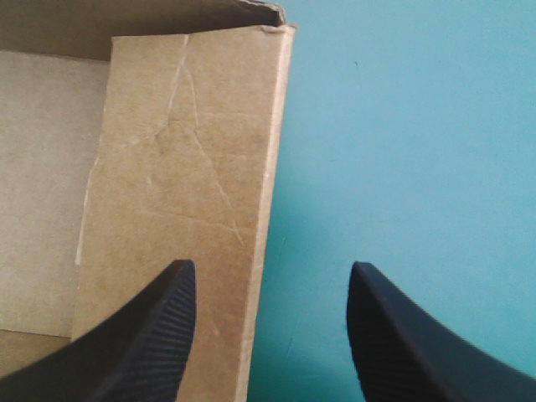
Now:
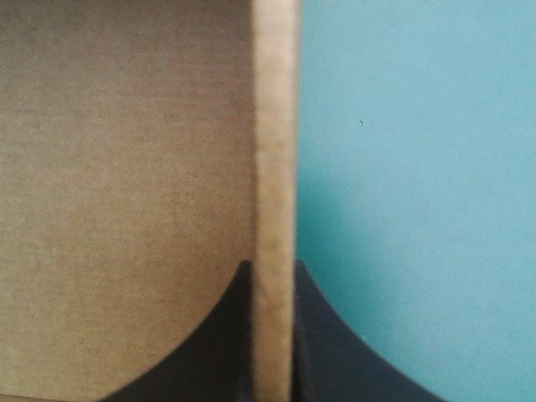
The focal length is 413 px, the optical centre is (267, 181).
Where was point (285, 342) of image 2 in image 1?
moved
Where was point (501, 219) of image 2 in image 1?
[502, 187]
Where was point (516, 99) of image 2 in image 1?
[528, 43]
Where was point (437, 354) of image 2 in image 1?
hidden
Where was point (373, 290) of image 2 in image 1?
hidden
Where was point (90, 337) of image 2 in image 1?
out of view
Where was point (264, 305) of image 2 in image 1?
moved
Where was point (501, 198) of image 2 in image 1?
[504, 162]
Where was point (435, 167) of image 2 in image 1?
[433, 124]
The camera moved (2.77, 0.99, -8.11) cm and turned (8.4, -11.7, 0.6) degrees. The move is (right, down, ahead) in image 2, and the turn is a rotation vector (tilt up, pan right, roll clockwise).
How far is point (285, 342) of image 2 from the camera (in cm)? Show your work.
In image 1: it moved, so can't triangulate
Estimated depth ≈ 7.1 cm
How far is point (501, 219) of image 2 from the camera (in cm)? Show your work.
In image 1: (502, 187)
Lens distortion: small
Corrected for the turn = (502, 187) rotated by (-8.4, 11.7, -0.6) degrees = (635, 251)
Disparity in x = 635 - 501 = 134 px
Pixels from centre = 635 - 267 = 368 px
Depth = (focal length · move right - pixels from centre · move ahead) / disparity = (413 · 2.77 - 368 · (-8.11)) / 134 = (1144.01 - (-2984.48)) / 134 = 4128.49 / 134 = 30.8 cm
